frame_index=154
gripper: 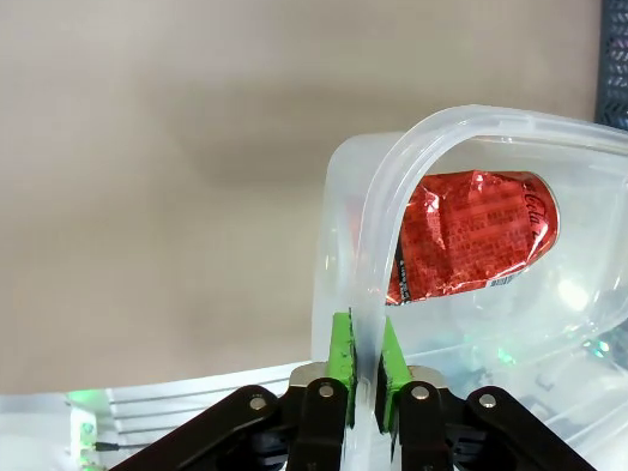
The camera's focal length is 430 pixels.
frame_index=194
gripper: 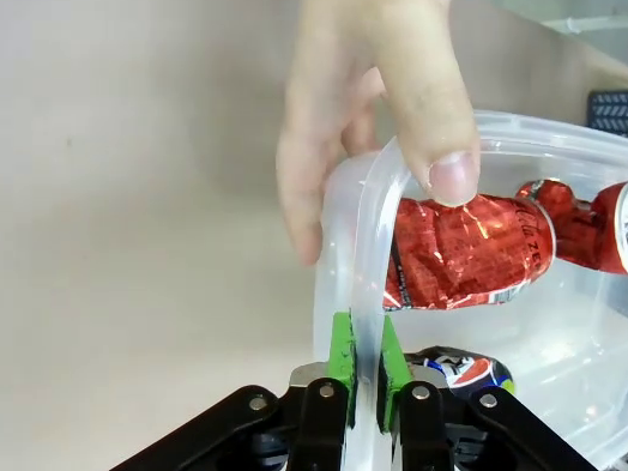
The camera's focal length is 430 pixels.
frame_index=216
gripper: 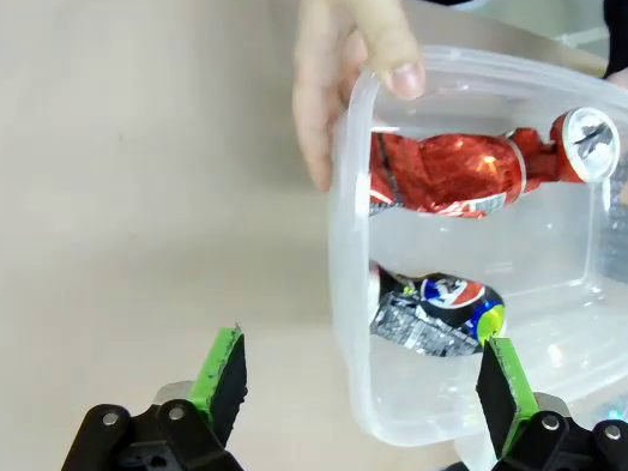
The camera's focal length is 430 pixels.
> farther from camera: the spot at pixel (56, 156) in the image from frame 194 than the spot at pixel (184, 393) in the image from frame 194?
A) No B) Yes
A
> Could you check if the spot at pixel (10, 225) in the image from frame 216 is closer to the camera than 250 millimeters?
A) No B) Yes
A
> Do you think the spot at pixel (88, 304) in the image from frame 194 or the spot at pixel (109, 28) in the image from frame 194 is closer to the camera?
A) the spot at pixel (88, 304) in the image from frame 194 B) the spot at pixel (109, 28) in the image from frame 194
B
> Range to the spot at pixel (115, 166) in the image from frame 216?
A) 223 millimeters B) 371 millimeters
B
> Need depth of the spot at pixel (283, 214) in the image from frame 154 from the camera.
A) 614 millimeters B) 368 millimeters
B
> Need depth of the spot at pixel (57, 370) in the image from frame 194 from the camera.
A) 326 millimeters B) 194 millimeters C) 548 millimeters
A
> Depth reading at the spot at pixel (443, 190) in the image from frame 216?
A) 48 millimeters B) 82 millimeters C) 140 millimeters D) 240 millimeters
D
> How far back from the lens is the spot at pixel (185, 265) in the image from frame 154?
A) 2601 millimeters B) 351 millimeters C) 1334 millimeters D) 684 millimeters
B
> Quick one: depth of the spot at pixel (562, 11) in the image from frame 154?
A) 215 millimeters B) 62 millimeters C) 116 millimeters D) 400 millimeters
D
